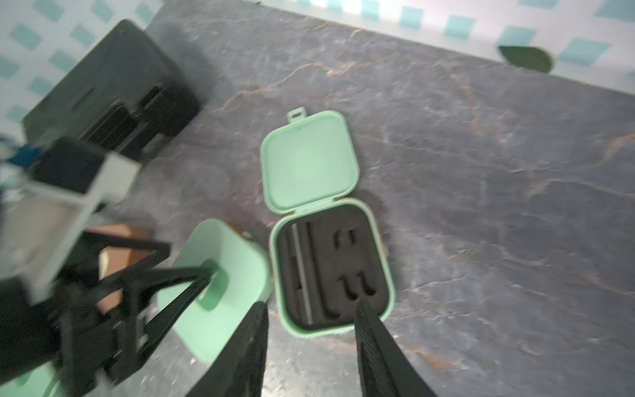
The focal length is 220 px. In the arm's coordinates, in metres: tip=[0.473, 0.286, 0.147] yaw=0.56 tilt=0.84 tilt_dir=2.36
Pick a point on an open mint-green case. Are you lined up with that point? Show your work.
Open mint-green case: at (329, 265)
Going straight down, the gripper lands at: (347, 298)
Error right in the picture: about -0.016 m
Error up in the picture: about 0.029 m
Picture right, in the arm's axes = (cos(yaw), sin(yaw)) = (cos(0.56), sin(0.56)) = (0.847, 0.531)
Picture up, in the arm's axes = (-sin(yaw), cos(yaw)) = (-0.531, 0.847)
Move = error right * picture right + error up * picture up = -0.016 * (0.847, 0.531) + 0.029 * (-0.531, 0.847) = (-0.029, 0.016) m
Goal = tip + move = (0.473, 0.286) + (-0.029, 0.016) = (0.444, 0.302) m
Distance to move = sqrt((-0.029)^2 + 0.016^2) = 0.033 m
Lined up (within 0.02 m)? 0.033 >= 0.02, so no
